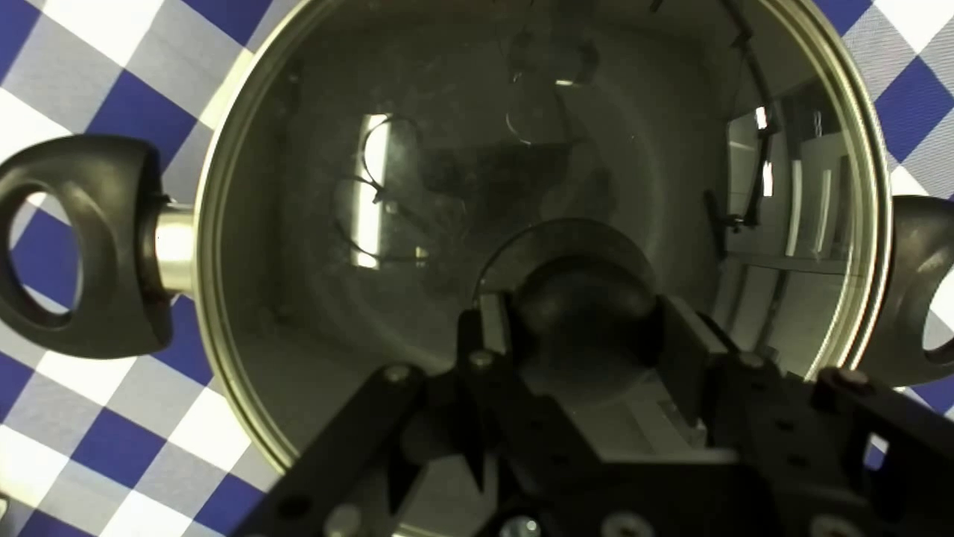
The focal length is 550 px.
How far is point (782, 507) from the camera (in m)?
0.076
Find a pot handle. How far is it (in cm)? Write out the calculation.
Position in the image: (94, 170)
Opposite edges: (85, 135), (85, 356)
Span in the image = 356 - 135 = 221 px
True span ≈ 8.1 cm
Depth = focal length · true span / span in the image = 550 · 8.1 / 221 = 20.2 cm
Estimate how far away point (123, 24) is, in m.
0.261
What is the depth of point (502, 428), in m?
0.097
